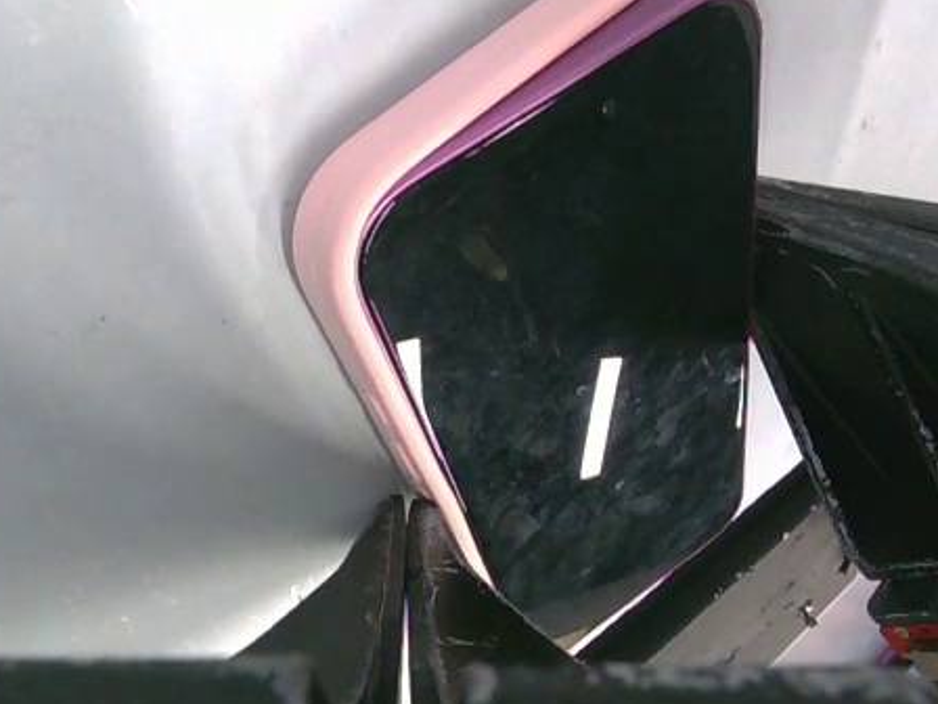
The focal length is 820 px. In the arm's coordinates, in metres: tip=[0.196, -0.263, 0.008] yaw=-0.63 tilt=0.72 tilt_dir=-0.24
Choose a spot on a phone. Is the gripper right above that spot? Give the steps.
Phone: at (528, 300)
Spot straight below the gripper: (392, 509)
Offset right in the picture: about 0.012 m
Offset up in the picture: about 0.046 m
Picture right, in the arm's axes = (cos(yaw), sin(yaw)) = (cos(-0.63), sin(-0.63)) = (0.808, -0.589)
Picture up, in the arm's axes = (-sin(yaw), cos(yaw)) = (0.589, 0.808)
Move = offset right * picture right + offset up * picture up = 0.012 * (0.808, -0.589) + 0.046 * (0.589, 0.808) = (0.037, 0.030) m
New position = tip + move = (0.196, -0.263) + (0.037, 0.030) = (0.233, -0.233) m
Distance to move = sqrt(0.037^2 + 0.030^2) = 0.048 m
Lined up (within 0.02 m)? 0.048 >= 0.02, so no
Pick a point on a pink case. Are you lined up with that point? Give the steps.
Pink case: at (348, 189)
Spot straight below the gripper: (392, 509)
Offset right in the picture: about -0.014 m
Offset up in the picture: about 0.067 m
Picture right, in the arm's axes = (cos(yaw), sin(yaw)) = (cos(-0.63), sin(-0.63)) = (0.808, -0.589)
Picture up, in the arm's axes = (-sin(yaw), cos(yaw)) = (0.589, 0.808)
Move = offset right * picture right + offset up * picture up = -0.014 * (0.808, -0.589) + 0.067 * (0.589, 0.808) = (0.028, 0.062) m
New position = tip + move = (0.196, -0.263) + (0.028, 0.062) = (0.224, -0.201) m
Distance to move = sqrt(0.028^2 + 0.062^2) = 0.068 m
Lined up (within 0.02 m)? 0.068 >= 0.02, so no
